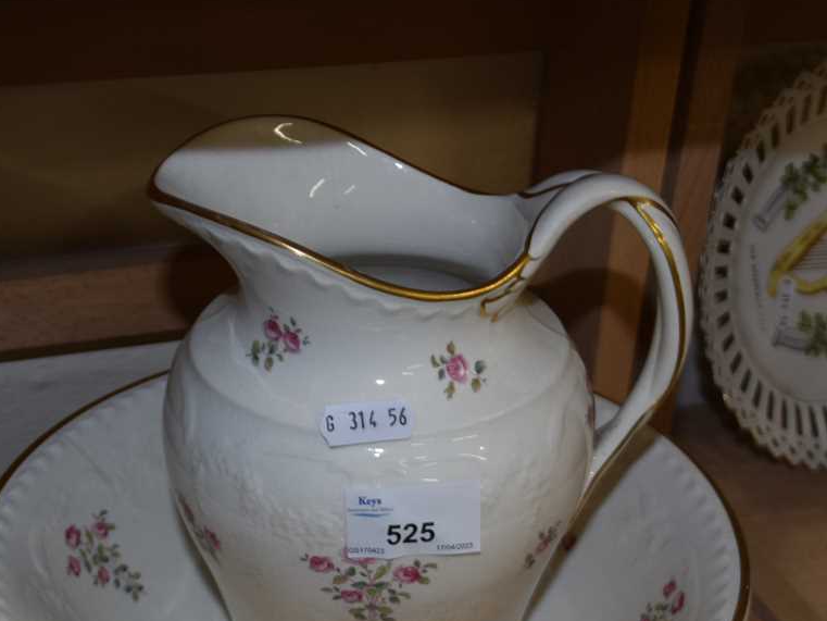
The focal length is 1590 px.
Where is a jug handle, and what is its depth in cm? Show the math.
Location: (666, 293)
Edge pixels: (608, 175), (647, 420)
Span in the image = √((647 - 608)² + (420 - 175)²) = 248 px
True span ≈ 11.4 cm
Distance = focal length · true span / span in the image = 1590 · 11.4 / 248 = 73.1 cm
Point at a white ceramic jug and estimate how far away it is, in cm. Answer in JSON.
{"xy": [386, 337], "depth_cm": 68.8}
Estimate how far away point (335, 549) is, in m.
0.700
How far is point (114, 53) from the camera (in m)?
0.872
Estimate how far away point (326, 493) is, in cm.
68.8
